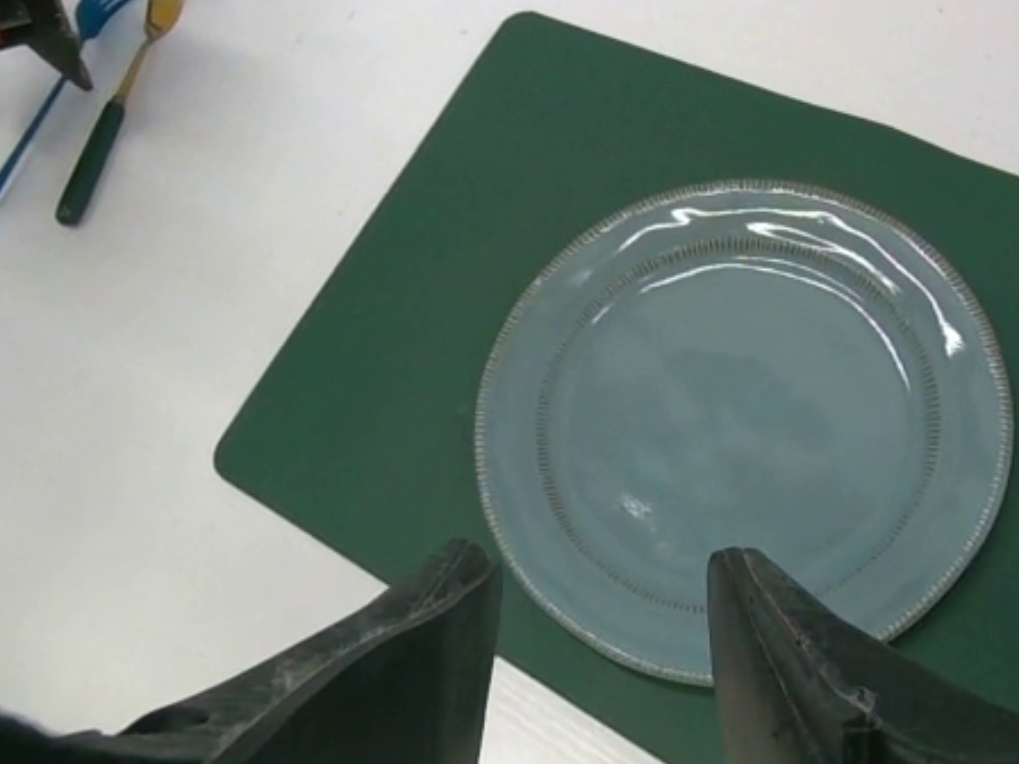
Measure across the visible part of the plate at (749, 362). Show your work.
Real size ≈ 22.1 cm
Opposite edges: (480, 490), (1003, 359)
Size in the image = √((1003 - 480)² + (490 - 359)²) = 539 px
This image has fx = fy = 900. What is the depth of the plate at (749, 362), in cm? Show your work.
Distance from the camera = focal length × real size / size in the image = 900 × 22.1 / 539 = 36.9 cm
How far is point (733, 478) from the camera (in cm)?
37.5
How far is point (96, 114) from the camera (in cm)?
53.2
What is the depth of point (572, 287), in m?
0.408
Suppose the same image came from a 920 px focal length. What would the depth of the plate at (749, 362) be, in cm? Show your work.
Distance from the camera = focal length × real size / size in the image = 920 × 22.1 / 539 = 37.7 cm
